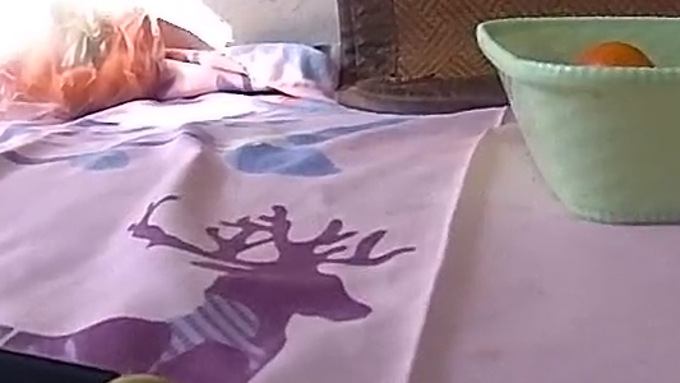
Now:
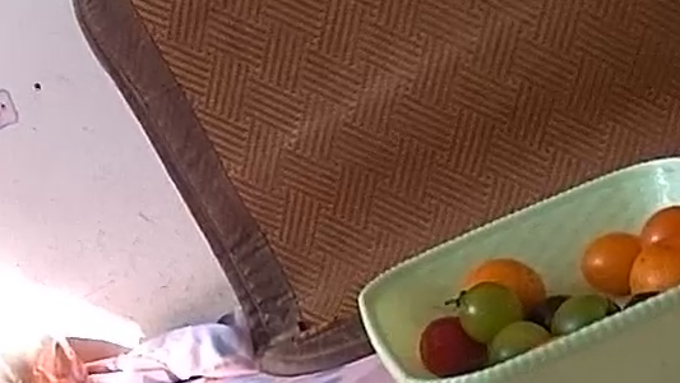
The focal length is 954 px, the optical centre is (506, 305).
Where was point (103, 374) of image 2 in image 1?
[180, 62]
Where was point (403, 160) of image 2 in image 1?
out of view
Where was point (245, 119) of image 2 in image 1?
out of view
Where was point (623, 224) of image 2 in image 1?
out of view
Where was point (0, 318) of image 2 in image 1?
out of view
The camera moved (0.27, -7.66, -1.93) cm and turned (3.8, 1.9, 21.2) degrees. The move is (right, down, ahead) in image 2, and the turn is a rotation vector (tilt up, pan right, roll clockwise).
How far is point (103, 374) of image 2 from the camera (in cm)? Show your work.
In image 1: (180, 62)
Lens distortion: too large to triangulate
Depth by eye ~ 60.2 cm
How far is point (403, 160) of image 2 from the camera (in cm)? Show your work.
In image 1: out of view, so can't triangulate
Depth by eye ~ 57.1 cm
